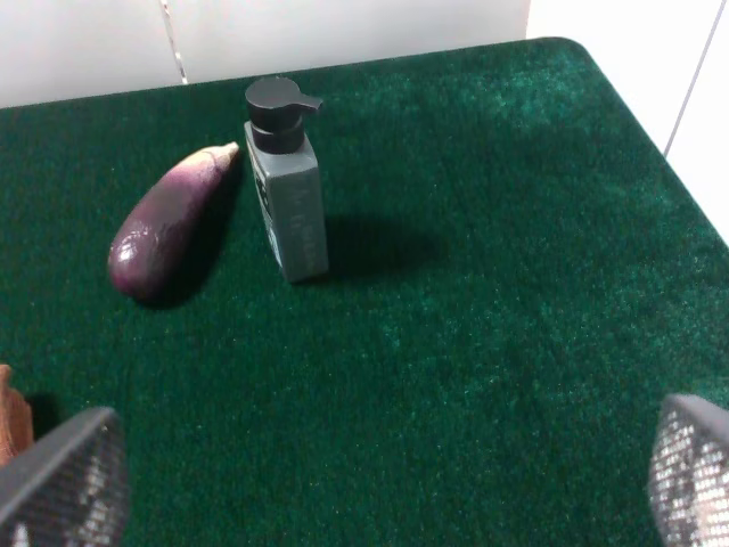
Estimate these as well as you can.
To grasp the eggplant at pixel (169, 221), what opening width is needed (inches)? Maybe 1.7 in.
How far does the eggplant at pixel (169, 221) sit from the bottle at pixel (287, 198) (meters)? Roughly 0.102 m.
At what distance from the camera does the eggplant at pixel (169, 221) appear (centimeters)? That's 48.1 cm.
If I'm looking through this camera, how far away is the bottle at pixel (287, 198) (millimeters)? 430 mm from the camera.
